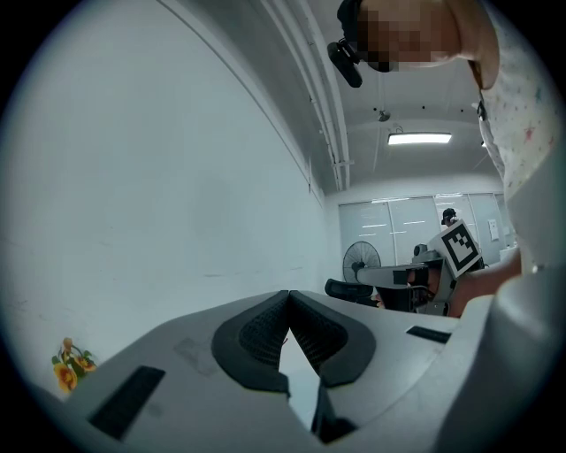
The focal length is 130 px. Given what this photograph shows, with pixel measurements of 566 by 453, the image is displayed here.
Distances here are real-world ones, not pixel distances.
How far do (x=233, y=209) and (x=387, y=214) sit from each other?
2816 millimetres

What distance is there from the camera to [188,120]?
1.122ft

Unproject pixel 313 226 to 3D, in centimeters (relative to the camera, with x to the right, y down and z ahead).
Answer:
(36.8, 3.6, 172.2)

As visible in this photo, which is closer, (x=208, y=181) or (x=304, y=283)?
(x=208, y=181)

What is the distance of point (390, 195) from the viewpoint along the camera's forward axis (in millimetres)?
2284

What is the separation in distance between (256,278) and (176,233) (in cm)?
43.0

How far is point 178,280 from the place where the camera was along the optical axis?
0.309m

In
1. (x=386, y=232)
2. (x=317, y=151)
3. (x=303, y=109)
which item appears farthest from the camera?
(x=317, y=151)

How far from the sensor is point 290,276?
97.7 cm

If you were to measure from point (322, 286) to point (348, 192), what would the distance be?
200.0cm

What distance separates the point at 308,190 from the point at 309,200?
0.418 feet

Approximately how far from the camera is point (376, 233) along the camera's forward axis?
89.46 inches

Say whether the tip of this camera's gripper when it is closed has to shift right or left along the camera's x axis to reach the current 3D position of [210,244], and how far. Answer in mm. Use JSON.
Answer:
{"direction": "left", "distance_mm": 270}

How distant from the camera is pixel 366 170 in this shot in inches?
104.20

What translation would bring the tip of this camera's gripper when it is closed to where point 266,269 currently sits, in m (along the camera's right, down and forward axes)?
(-0.113, 0.199, 0.605)

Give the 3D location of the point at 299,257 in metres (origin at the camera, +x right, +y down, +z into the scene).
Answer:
(0.126, 0.297, 1.177)

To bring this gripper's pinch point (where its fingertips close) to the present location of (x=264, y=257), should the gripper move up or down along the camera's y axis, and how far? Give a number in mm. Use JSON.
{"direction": "down", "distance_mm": 132}

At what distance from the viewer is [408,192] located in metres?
2.116

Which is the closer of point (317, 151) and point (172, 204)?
point (172, 204)

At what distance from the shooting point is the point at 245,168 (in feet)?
2.052

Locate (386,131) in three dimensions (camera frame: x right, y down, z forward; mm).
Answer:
(1848, -1710, 1799)

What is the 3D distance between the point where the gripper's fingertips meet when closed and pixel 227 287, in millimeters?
470

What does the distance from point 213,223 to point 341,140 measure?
191.9 centimetres

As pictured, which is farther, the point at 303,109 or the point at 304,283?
the point at 303,109

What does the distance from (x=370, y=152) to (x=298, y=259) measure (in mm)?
2998

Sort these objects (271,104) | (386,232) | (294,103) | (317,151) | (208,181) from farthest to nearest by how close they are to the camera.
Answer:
(317,151)
(386,232)
(294,103)
(271,104)
(208,181)

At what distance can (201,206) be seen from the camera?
407 mm
